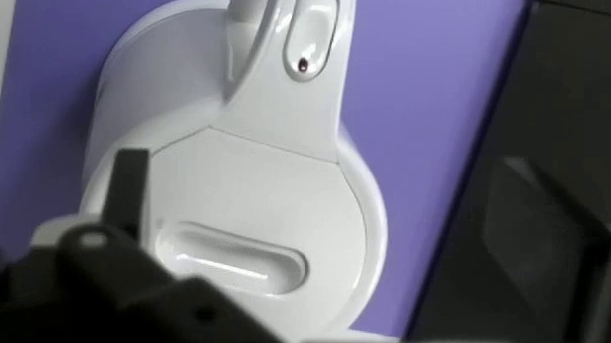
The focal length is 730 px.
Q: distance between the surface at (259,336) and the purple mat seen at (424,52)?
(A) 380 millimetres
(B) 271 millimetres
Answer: A
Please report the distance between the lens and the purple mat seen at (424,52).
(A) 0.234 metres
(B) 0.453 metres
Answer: B
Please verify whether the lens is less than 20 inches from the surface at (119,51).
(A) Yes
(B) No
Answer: A
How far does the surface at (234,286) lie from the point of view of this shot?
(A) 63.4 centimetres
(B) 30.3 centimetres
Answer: B
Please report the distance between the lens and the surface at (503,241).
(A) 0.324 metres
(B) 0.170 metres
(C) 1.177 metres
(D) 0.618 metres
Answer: B
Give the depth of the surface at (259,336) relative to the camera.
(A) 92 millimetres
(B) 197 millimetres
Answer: A
